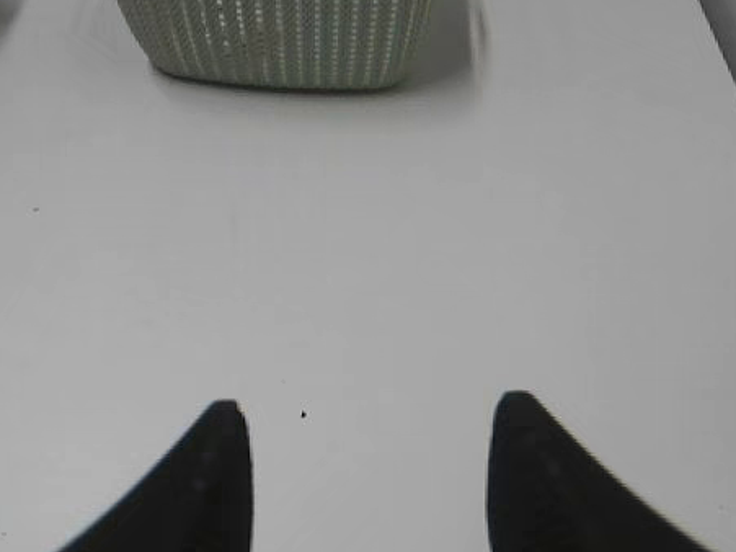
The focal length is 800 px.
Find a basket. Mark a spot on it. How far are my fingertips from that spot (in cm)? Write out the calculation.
Where the fingertips would meet: pixel (374, 460), depth ≈ 12.1 cm
Basket: pixel (273, 4), depth ≈ 44.9 cm
Forward = object depth - fingertip depth = 44.9 - 12.1 = 32.8 cm
Right of the fingertips ≈ -5.9 cm
Down from the fingertips ≈ -18.6 cm
Straight-line distance = √(forward² + right² + down²) = √(32.8² + (-5.9)² + (-18.6)²) = 38.2 cm
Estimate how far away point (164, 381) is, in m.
0.383
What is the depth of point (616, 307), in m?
0.417
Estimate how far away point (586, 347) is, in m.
0.402
